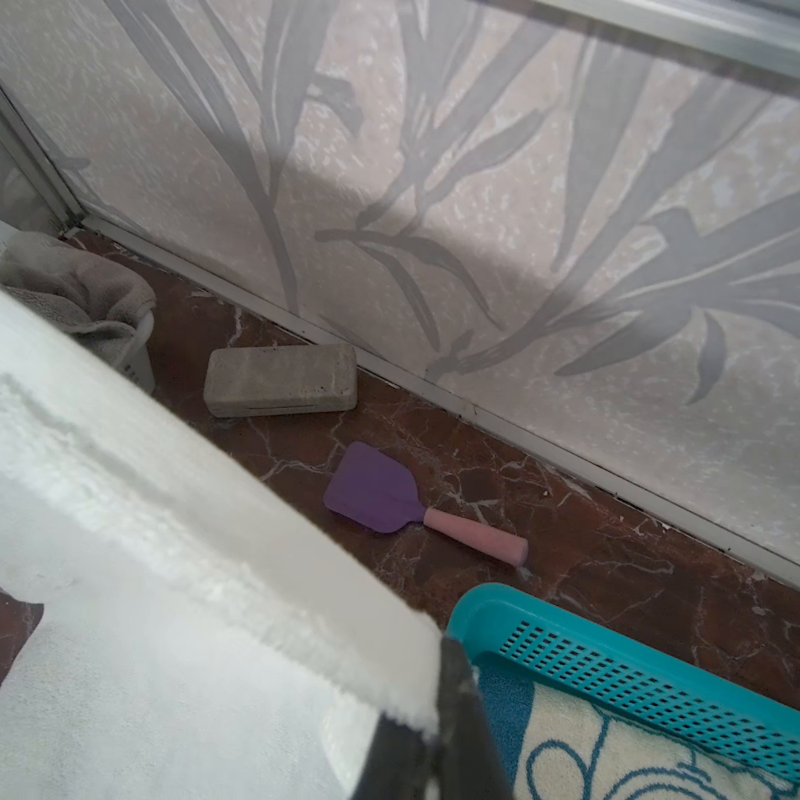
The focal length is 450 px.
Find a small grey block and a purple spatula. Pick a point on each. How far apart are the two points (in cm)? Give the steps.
Small grey block: at (297, 379), depth: about 49.3 cm
Purple spatula: at (373, 493), depth: about 45.6 cm
Difference across the image: about 14.0 cm
Depth difference = 49.3 - 45.6 = 3.7 cm
Total distance = sqrt(difference across the image^2 + depth difference^2) = sqrt(14.0^2 + 3.7^2) = 14.5 cm
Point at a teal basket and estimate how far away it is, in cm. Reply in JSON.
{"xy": [506, 626], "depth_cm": 35.2}
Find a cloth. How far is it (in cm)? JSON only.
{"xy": [39, 273], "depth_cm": 45.8}
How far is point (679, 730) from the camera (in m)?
0.367
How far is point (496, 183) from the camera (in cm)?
32.9
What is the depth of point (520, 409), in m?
0.512
